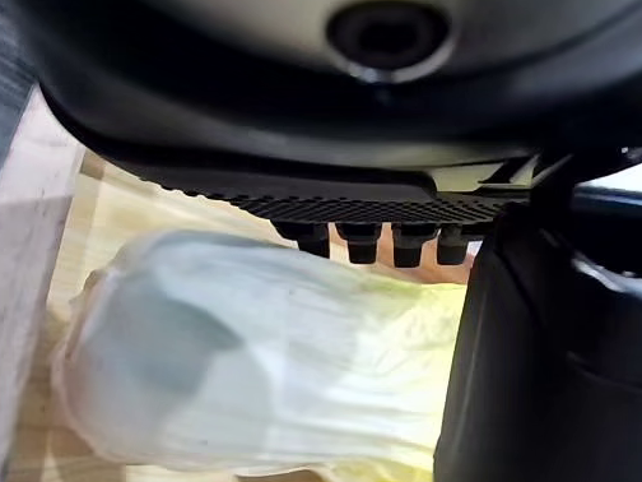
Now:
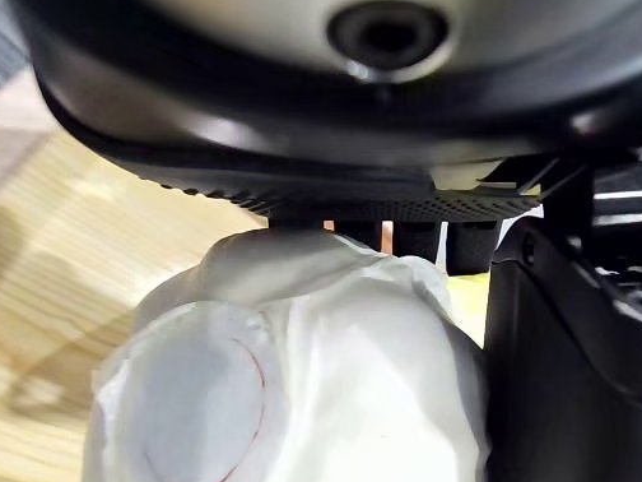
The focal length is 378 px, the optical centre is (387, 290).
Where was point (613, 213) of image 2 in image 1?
moved
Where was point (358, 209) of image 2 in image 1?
on the gripper
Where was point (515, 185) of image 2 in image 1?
on the gripper
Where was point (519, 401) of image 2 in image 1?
on the gripper
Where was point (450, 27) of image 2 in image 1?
on the gripper
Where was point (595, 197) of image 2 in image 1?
moved
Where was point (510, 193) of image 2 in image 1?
on the gripper
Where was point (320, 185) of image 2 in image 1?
on the gripper
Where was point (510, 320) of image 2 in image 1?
on the gripper
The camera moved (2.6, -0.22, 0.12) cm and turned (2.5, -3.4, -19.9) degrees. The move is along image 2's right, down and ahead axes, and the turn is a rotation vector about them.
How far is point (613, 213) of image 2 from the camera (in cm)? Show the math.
Match in image 1: it moved, so can't triangulate
Estimated depth ≈ 5.2 cm
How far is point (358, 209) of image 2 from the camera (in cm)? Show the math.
Match in image 1: it moves with the camera, so can't triangulate
Estimated depth ≈ 7.6 cm
